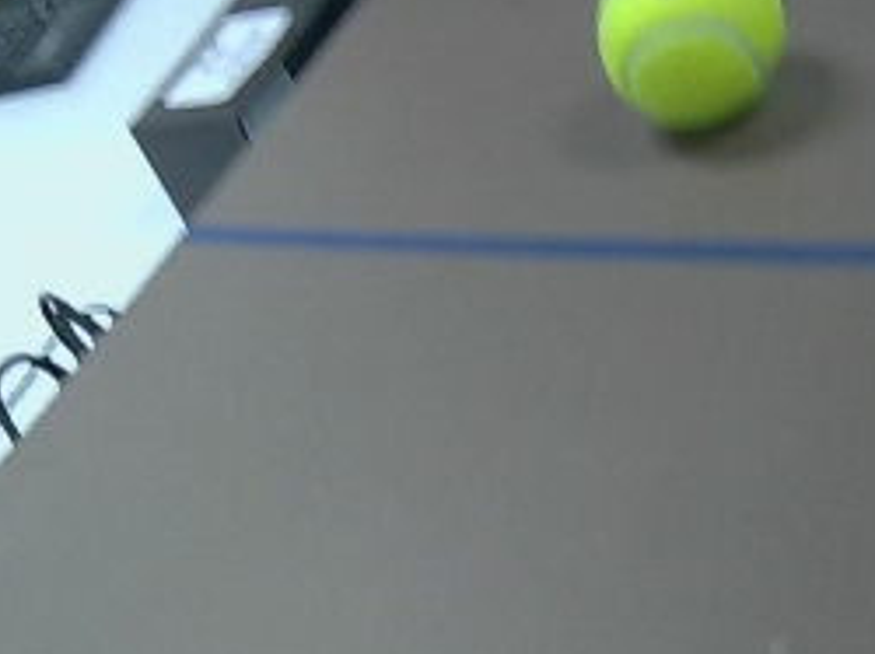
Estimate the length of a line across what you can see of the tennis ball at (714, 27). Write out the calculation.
True span ≈ 7.0 cm
Opposite edges: (596, 27), (785, 27)
Span in pixels = 785 − 596 = 189 px
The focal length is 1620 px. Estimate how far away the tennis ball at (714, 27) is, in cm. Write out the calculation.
Distance from the camera = focal length × true span ÷ span in pixels = 1620 × 7.0 ÷ 189 = 60.0 cm
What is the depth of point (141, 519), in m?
0.598
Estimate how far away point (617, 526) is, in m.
0.503
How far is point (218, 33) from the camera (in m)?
0.959
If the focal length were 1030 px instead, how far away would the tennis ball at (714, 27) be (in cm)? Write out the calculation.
Distance from the camera = focal length × true span ÷ span in pixels = 1030 × 7.0 ÷ 189 = 38.1 cm
